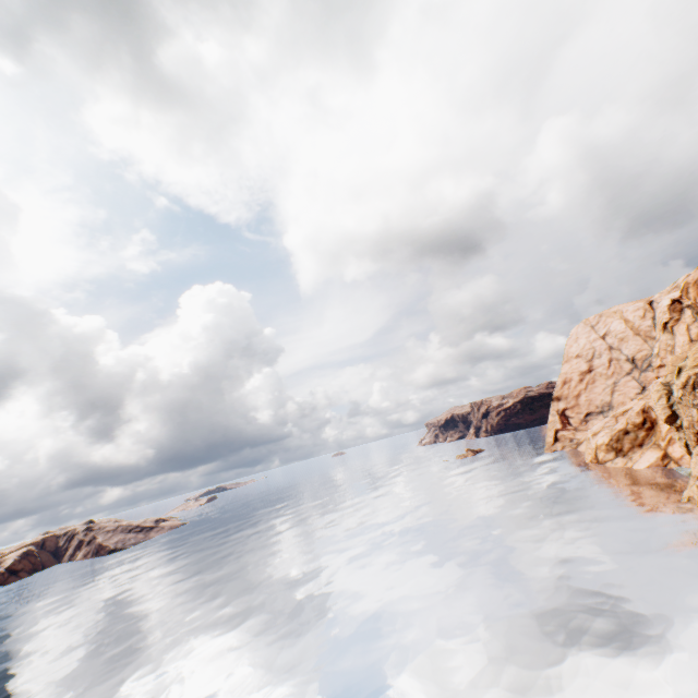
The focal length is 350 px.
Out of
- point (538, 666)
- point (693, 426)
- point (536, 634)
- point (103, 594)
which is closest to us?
point (538, 666)

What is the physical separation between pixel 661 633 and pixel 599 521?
725 inches

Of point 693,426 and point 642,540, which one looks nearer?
point 642,540

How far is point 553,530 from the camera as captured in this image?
120ft

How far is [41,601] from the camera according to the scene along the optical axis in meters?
67.6

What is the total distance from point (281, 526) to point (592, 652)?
68092mm

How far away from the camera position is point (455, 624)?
2530 centimetres

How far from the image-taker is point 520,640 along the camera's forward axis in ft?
71.7

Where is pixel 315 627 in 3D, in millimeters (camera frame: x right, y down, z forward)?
(-2873, 24065, 30141)

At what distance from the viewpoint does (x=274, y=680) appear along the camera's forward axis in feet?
80.5

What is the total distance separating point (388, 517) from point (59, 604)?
198 ft

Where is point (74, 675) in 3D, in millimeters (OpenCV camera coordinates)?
(-26231, 31237, 33375)

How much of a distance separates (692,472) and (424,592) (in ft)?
97.0

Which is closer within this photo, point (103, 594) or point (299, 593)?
point (299, 593)

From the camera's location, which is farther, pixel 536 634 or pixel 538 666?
pixel 536 634

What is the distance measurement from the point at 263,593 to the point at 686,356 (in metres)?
56.0

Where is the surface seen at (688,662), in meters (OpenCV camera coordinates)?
(16.70, 15.41, 17.16)

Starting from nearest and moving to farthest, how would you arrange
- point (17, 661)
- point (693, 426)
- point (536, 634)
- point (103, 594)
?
point (536, 634) < point (693, 426) < point (17, 661) < point (103, 594)

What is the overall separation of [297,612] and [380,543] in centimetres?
1648

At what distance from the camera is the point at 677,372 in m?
39.8

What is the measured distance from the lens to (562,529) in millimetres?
36344

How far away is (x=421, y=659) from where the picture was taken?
22594 mm

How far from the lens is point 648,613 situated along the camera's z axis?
832 inches
